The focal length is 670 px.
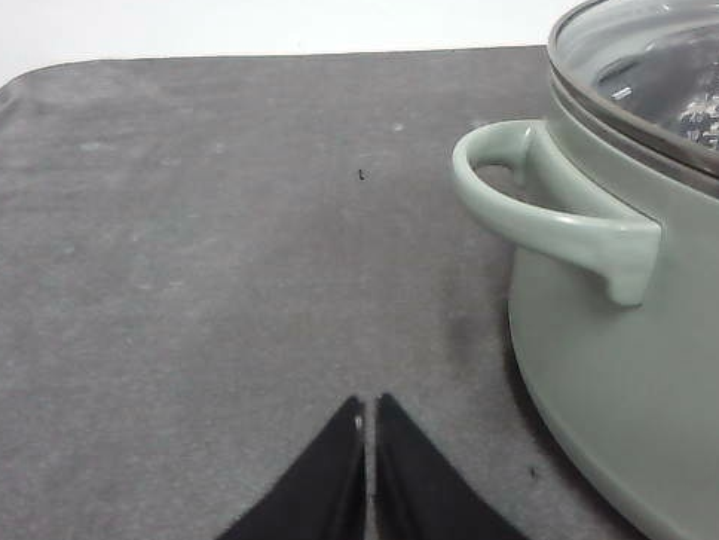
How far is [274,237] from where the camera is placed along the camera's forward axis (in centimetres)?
41.3

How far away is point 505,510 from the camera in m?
0.25

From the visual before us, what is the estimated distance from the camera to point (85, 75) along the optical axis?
27.49 inches

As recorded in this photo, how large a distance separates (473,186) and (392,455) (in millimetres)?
102

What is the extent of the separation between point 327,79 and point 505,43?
0.21 m

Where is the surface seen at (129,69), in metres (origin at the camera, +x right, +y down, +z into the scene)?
(-0.240, -0.210, 0.711)

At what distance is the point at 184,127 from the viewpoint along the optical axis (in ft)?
1.86

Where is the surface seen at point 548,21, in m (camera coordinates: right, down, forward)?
(0.200, -0.262, 0.703)

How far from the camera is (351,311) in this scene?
34.8cm

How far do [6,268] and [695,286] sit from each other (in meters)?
0.37

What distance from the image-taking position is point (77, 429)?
0.955ft

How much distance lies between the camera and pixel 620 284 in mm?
175

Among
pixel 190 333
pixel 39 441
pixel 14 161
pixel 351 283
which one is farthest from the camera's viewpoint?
pixel 14 161

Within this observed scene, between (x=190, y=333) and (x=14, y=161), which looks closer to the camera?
(x=190, y=333)

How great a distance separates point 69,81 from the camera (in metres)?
0.69

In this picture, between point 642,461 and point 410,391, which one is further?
point 410,391

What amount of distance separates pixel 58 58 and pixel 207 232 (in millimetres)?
425

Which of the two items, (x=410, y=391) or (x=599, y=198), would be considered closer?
(x=599, y=198)

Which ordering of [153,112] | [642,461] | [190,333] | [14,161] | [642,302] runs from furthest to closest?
[153,112] → [14,161] → [190,333] → [642,461] → [642,302]

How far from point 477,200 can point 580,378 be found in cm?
7.4

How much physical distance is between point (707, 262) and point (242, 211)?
1.071 feet

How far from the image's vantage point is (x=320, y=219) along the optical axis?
429mm

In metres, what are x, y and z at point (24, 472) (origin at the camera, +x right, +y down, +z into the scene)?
(-0.132, 0.080, 0.274)
